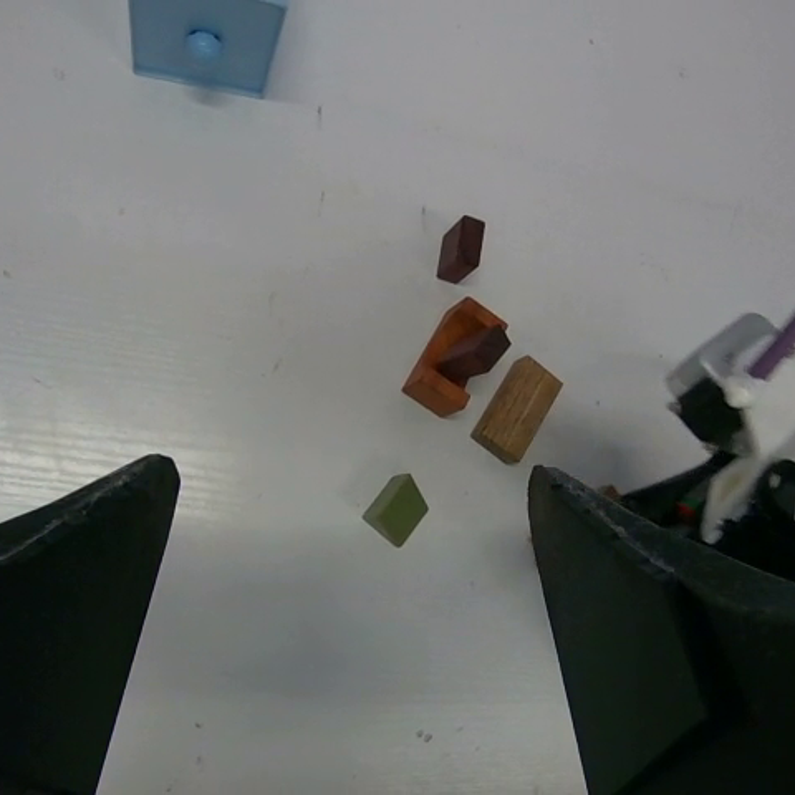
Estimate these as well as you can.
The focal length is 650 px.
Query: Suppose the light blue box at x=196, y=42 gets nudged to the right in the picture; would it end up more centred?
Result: Yes
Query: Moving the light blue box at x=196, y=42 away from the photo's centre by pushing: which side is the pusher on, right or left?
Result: Right
